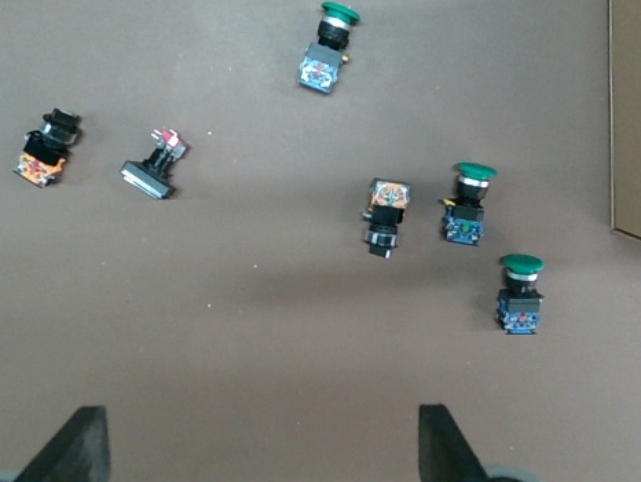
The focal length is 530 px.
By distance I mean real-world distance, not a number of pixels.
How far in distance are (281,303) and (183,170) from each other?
0.174 metres

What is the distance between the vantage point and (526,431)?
24.15 inches

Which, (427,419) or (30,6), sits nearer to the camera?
(427,419)

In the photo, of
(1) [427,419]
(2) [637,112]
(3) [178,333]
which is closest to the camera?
(1) [427,419]

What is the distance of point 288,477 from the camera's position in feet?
2.049

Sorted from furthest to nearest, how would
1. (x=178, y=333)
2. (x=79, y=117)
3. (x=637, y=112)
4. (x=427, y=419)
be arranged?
1. (x=178, y=333)
2. (x=79, y=117)
3. (x=637, y=112)
4. (x=427, y=419)

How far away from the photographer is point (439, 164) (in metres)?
0.540

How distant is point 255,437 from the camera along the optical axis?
612mm

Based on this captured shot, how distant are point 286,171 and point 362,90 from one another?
11.0 cm

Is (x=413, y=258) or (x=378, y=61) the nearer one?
(x=378, y=61)

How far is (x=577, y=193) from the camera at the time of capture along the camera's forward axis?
21.63 inches

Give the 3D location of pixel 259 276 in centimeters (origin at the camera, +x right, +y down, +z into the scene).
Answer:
(-6.5, 3.7, 56.6)

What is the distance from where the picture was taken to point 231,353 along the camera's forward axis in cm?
58.7

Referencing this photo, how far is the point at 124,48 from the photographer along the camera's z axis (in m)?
0.508

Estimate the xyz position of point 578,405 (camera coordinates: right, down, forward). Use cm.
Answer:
(28.7, 18.3, 60.7)

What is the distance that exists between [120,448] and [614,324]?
1.868ft

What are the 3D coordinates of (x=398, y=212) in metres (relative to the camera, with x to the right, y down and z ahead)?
(0.076, -0.028, 0.526)

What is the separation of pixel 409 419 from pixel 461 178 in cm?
27.7

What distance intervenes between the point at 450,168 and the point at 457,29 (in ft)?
0.438

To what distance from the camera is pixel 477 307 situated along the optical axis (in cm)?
57.7

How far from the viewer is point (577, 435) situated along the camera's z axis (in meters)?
0.616

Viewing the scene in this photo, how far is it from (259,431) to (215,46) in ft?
1.381

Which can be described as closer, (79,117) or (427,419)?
(427,419)
